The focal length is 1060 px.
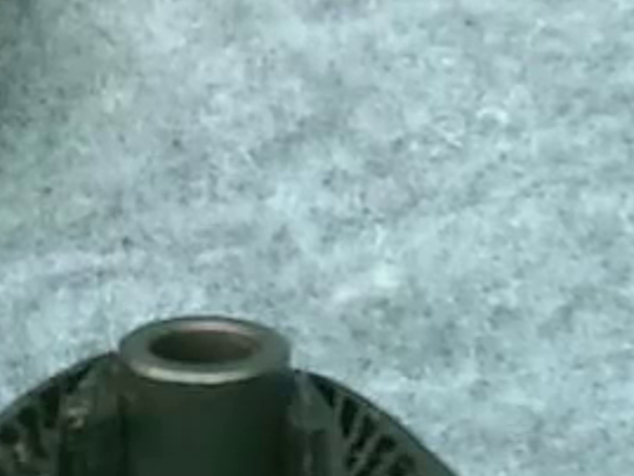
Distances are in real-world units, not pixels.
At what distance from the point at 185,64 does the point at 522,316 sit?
0.210 feet

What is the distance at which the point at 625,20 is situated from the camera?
5.98 inches

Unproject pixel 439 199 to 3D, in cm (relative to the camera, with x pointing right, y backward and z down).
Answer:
(1.8, -15.4, -0.6)

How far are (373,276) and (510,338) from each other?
2.1 centimetres

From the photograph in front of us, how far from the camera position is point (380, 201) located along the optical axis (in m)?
0.156

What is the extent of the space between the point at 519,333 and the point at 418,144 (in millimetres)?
31

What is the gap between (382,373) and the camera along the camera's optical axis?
15.3cm

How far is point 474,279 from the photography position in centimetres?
15.2

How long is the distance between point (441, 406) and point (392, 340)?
0.011 meters

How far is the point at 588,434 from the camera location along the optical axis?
147 mm

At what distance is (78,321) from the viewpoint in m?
0.163

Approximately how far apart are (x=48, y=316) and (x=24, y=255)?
0.011 meters

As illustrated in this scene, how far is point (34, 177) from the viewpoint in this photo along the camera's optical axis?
16.8 cm

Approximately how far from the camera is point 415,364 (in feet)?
0.499

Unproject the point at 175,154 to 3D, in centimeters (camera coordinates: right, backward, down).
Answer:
(-2.2, -16.3, -1.3)

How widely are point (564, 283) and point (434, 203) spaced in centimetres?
2.1

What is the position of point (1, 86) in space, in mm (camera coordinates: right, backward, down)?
(-52, -171, -25)

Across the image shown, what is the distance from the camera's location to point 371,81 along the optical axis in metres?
0.158
